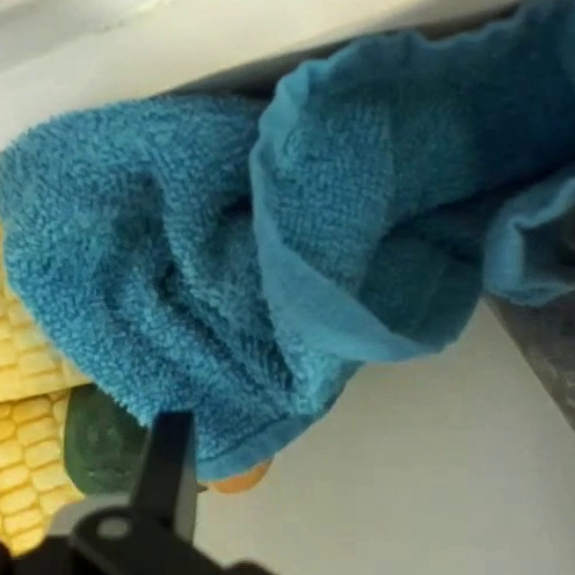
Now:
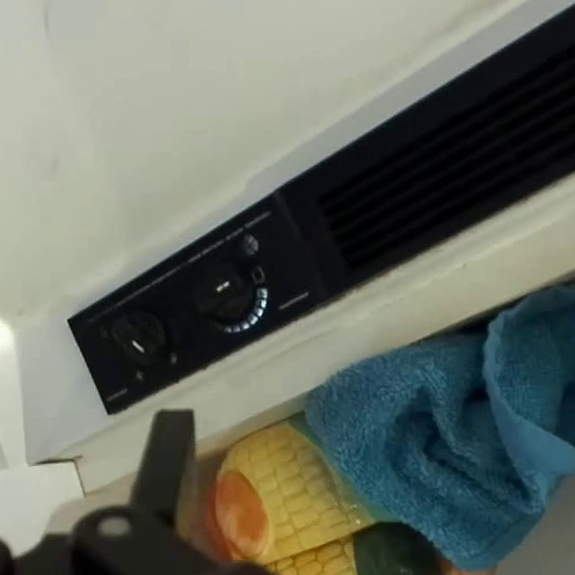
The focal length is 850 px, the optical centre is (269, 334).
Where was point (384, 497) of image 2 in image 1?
[76, 349]
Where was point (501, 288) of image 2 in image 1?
[312, 11]
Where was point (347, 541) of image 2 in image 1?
[59, 399]
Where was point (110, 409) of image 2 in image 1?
out of view
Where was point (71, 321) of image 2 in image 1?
out of view
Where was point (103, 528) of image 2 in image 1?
on the gripper
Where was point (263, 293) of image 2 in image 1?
out of view
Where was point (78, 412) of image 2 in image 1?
out of view
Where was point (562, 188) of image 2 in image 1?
out of view
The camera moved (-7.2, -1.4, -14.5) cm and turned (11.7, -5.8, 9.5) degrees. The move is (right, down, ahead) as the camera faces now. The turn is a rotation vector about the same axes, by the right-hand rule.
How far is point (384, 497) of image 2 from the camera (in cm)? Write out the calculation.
Same point in image 1: (76, 349)
Lens distortion: small
With the camera's turn undone = (76, 349) rotated by (-11.7, 5.8, -9.5) degrees = (180, 549)
Disparity in x = 180 - 384 = -204 px
Pixels from centre = 180 - 269 = -89 px
Depth = (focal length * move right - pixels from centre * move ahead) / disparity = (850 * (-7.2) - (-89) * (-14.5)) / (-204) = (-6120 - 1290.5) / (-204) = -7410.5 / (-204) = 36.3 cm
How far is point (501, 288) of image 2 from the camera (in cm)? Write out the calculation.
Same point in image 1: (312, 11)
Lens distortion: small
With the camera's turn undone = (312, 11) rotated by (-11.7, 5.8, -9.5) degrees = (357, 186)
Disparity in x = 357 - 501 = -144 px
Pixels from centre = 357 - 269 = 88 px
Depth = (focal length * move right - pixels from centre * move ahead) / disparity = (850 * (-7.2) - 88 * (-14.5)) / (-144) = (-6120 - (-1276)) / (-144) = -4844 / (-144) = 33.6 cm
